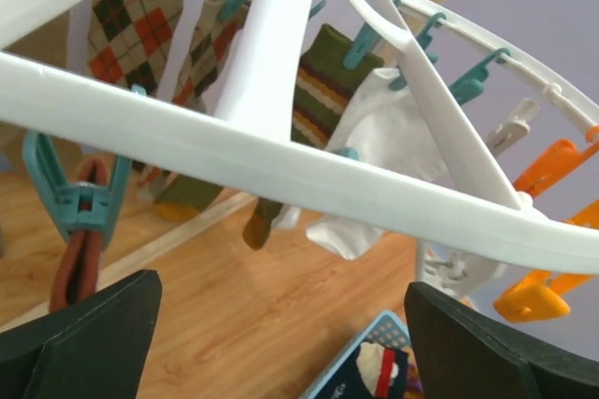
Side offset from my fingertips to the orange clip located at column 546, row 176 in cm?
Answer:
17 cm right.
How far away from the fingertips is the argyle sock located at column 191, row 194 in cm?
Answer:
43 cm.
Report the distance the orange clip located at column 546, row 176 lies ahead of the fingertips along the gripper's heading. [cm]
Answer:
13 cm.
